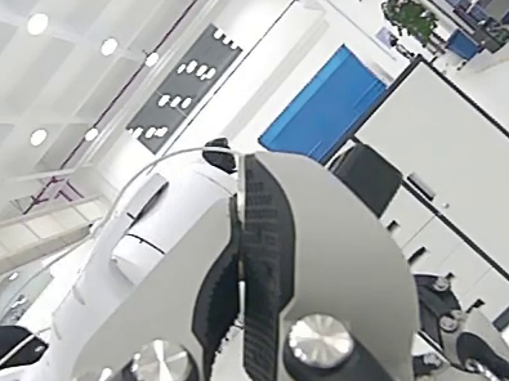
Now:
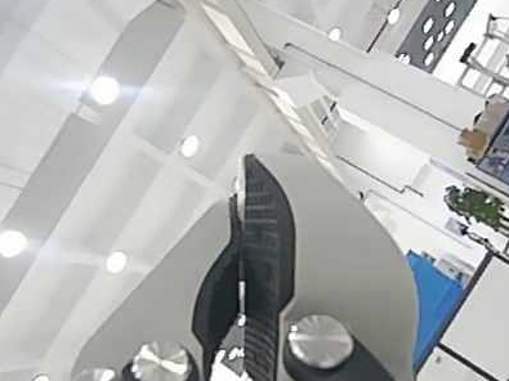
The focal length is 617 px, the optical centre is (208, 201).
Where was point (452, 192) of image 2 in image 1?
[391, 0]
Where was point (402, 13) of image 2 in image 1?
out of view
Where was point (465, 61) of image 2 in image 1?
out of view
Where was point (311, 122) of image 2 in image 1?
out of view
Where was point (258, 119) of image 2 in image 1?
out of view
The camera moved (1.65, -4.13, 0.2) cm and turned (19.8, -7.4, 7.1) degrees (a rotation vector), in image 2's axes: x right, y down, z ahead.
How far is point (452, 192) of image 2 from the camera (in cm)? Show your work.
Same point in image 1: (391, 0)
Lens distortion: small
With the camera's turn undone = (391, 0) rotated by (-19.8, 7.4, -7.1) degrees = (456, 190)
Parallax in x = 456 − 452 = 4 px, too small to triangulate
Depth by eye ≈ 639.4 cm
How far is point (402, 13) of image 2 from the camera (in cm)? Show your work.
Same point in image 1: out of view, so can't triangulate
Depth by eye ≈ 697.6 cm
